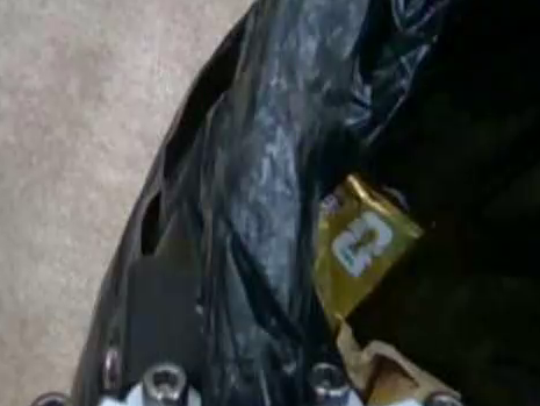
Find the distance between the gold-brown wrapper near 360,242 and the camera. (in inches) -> 10.6 inches
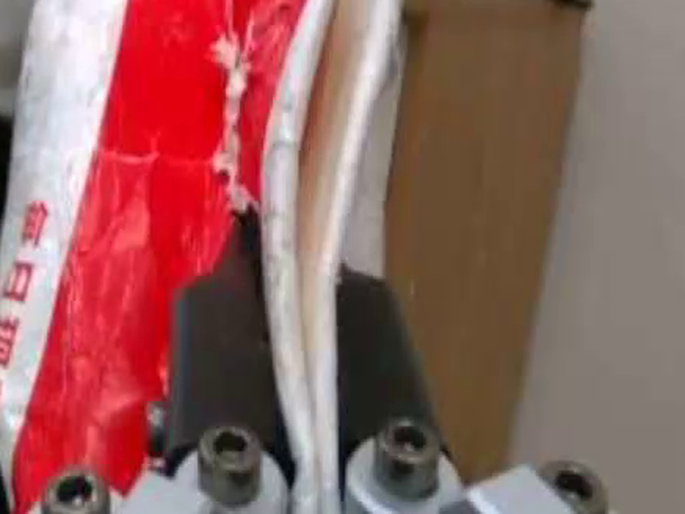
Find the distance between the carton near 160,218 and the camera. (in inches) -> 6.2 inches
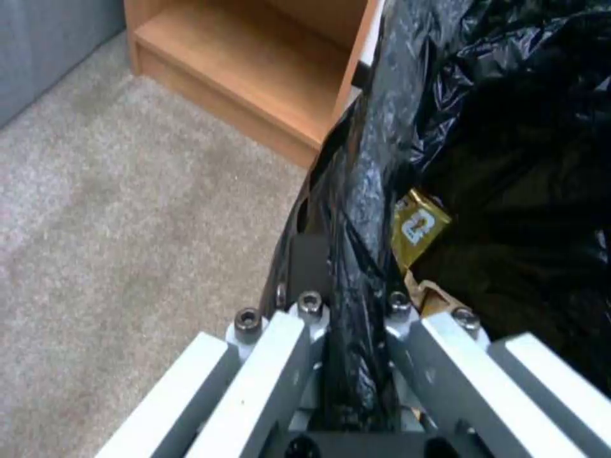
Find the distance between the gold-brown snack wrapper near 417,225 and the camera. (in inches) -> 10.6 inches
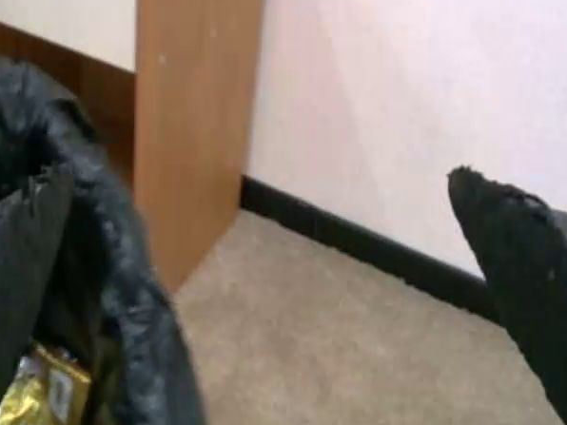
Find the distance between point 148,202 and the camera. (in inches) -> 22.4 inches
